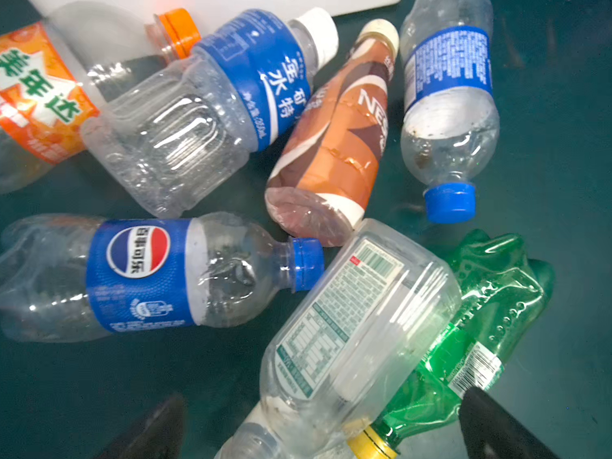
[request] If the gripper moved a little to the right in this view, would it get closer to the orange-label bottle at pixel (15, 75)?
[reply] No.
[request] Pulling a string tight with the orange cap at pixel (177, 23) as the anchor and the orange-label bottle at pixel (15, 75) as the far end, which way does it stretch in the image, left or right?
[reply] Left.
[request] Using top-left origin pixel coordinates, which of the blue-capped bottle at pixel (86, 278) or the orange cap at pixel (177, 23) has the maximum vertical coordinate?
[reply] The blue-capped bottle.
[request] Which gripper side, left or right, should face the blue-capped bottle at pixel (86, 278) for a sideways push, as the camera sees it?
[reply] Left.
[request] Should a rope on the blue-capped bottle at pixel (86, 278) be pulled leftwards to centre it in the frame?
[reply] No.
